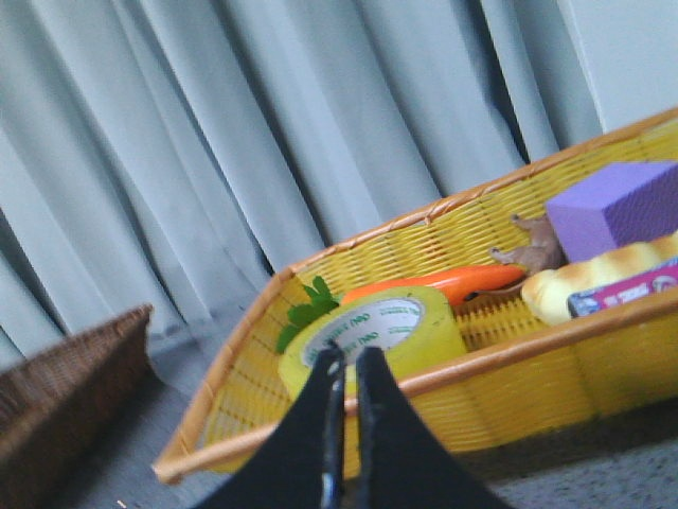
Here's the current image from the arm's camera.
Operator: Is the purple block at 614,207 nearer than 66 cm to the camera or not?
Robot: Yes
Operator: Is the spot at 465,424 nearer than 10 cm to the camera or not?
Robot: No
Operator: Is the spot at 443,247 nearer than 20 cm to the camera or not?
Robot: No
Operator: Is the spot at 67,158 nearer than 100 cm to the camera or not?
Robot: Yes
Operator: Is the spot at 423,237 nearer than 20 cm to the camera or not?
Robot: No
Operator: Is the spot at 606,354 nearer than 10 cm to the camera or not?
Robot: No
